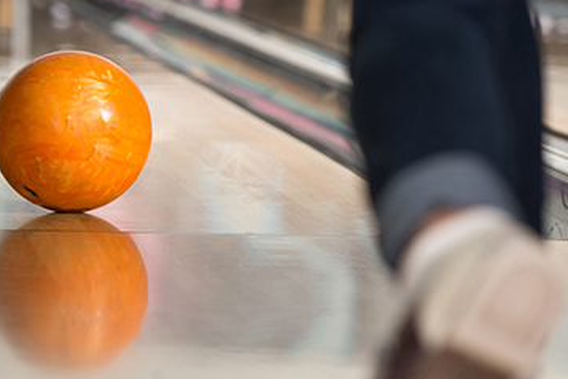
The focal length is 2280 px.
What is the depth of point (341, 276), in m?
2.978
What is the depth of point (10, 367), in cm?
260.0
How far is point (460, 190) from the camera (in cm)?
213.9
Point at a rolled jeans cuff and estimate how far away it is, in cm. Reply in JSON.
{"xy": [436, 195], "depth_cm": 214.0}
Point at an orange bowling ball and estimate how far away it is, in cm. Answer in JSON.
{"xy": [70, 131], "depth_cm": 327.4}
